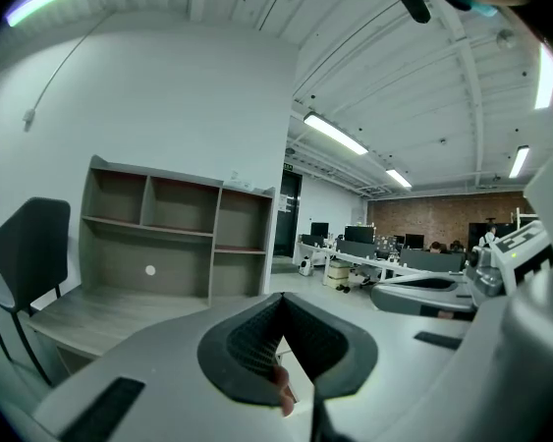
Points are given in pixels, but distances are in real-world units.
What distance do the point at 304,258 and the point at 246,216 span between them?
3209mm

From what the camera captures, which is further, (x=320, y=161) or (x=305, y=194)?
(x=305, y=194)

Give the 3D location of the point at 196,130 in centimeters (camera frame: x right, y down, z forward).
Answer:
(-41.6, -47.5, 65.0)

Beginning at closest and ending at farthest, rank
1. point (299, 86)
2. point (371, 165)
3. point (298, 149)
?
1. point (299, 86)
2. point (298, 149)
3. point (371, 165)

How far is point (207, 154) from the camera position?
2.246 feet

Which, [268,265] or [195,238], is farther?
[268,265]

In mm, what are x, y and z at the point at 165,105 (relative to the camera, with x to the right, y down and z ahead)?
(-595, -617, 560)

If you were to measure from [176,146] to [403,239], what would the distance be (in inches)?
203.04

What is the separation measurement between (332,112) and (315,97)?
30.1 cm

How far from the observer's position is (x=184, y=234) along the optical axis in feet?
2.118

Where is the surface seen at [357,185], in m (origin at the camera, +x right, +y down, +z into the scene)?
(2.539, -1.134, 4.263)

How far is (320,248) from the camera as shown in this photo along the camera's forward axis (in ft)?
10.009

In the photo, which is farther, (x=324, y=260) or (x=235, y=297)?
(x=324, y=260)

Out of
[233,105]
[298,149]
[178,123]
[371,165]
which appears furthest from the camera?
[371,165]

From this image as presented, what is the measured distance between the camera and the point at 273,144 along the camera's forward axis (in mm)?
843

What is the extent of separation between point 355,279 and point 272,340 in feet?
13.211

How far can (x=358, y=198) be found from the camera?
4772 mm

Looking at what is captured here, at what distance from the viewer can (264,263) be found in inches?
28.39

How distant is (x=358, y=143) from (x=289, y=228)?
2.631m

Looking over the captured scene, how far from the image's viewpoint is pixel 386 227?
13.923ft

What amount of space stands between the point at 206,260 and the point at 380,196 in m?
5.476

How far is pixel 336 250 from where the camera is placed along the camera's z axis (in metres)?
2.694

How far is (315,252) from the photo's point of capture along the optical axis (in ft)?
12.712
